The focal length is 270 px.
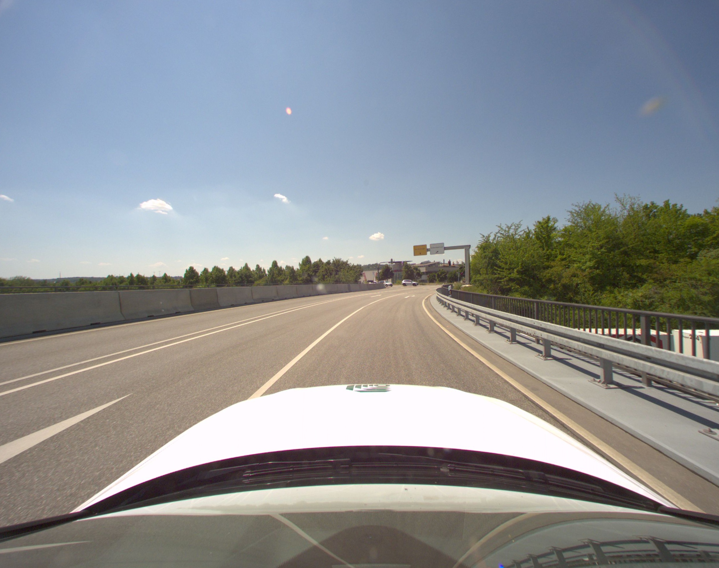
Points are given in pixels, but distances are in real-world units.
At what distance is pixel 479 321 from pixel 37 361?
1101 cm

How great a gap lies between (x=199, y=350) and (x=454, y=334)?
6847 mm

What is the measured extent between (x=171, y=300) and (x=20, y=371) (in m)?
8.40

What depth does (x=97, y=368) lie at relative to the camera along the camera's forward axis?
193 inches

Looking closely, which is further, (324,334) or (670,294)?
(670,294)

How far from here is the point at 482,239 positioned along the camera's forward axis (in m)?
38.8

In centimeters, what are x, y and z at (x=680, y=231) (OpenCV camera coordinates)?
(3247, -518, 2767)

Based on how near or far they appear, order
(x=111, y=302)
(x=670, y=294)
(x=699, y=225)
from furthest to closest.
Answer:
(x=699, y=225) > (x=670, y=294) > (x=111, y=302)

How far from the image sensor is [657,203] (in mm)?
27644

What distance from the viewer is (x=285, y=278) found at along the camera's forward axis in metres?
72.2

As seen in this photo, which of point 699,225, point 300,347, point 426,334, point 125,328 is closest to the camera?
point 300,347

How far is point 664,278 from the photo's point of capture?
24.9 meters

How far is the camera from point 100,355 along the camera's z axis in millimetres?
5790

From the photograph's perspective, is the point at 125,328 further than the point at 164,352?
Yes

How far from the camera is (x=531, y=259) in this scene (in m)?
31.9

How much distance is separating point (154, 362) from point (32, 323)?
234 inches

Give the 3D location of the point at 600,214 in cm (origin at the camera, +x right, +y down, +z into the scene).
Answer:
(2779, -791, 3165)

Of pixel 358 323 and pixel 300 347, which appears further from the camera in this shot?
pixel 358 323

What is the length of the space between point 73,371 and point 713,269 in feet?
129

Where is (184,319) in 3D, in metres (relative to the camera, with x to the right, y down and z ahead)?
(-7.72, 1.56, 11.51)

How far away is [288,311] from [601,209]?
119 feet

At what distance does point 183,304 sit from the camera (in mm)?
13211

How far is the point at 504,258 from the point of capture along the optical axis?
3531 cm
